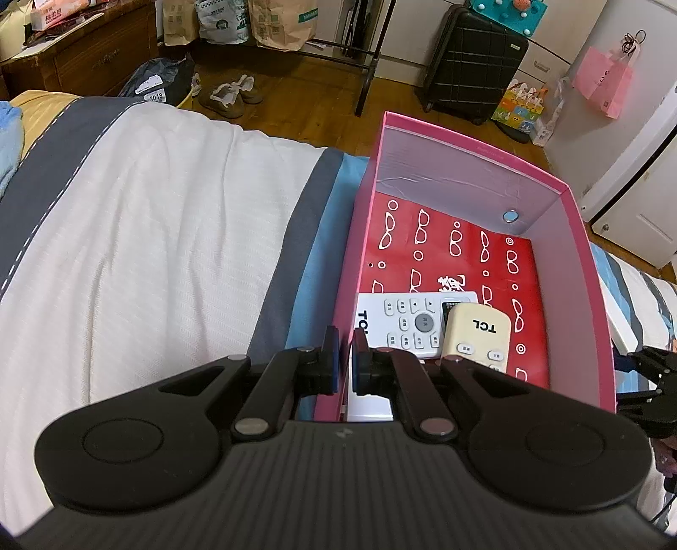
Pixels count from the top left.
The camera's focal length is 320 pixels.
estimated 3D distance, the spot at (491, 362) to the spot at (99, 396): 31.3 cm.
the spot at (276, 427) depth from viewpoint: 6.0 cm.
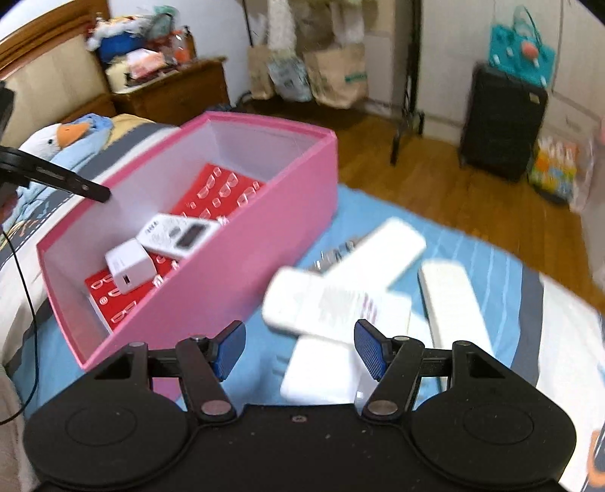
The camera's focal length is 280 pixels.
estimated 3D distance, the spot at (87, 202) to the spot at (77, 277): 9.3 cm.
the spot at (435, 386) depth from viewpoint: 19.4 cm.
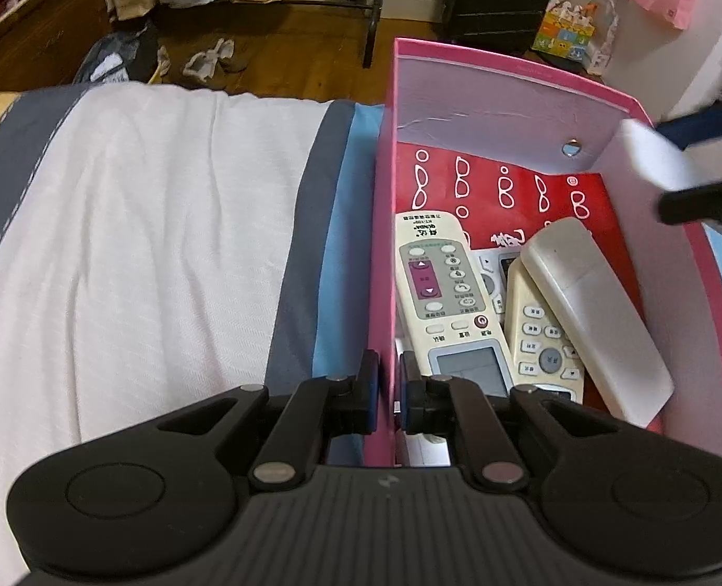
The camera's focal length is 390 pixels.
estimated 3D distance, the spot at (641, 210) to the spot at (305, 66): 111.3 cm.
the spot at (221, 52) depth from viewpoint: 98.0 cm.
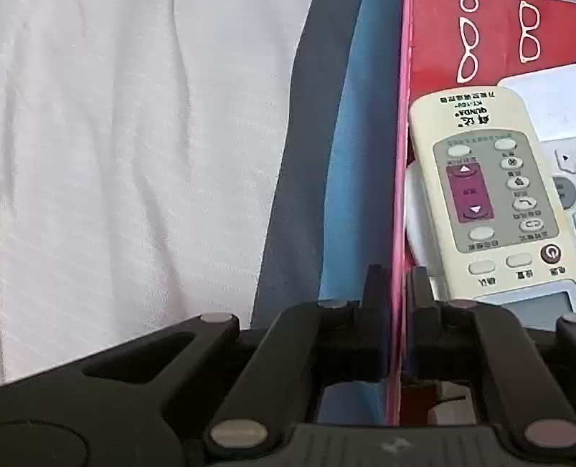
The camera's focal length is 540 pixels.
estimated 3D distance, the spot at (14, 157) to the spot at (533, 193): 27.4 cm.
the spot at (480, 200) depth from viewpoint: 19.2 cm.
